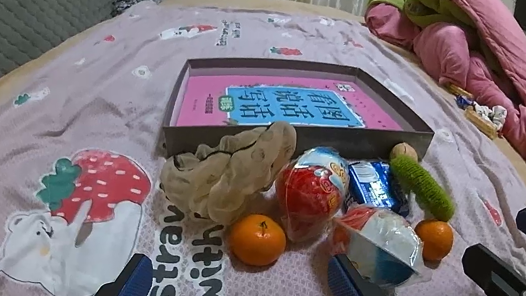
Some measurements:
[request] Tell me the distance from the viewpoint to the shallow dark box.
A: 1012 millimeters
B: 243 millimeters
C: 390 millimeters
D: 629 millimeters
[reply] B
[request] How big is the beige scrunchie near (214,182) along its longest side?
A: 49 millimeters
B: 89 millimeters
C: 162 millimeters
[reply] B
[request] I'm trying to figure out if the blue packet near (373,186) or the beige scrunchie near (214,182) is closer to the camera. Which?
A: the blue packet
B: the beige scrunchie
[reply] B
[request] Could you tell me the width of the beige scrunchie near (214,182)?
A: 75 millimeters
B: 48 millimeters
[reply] B
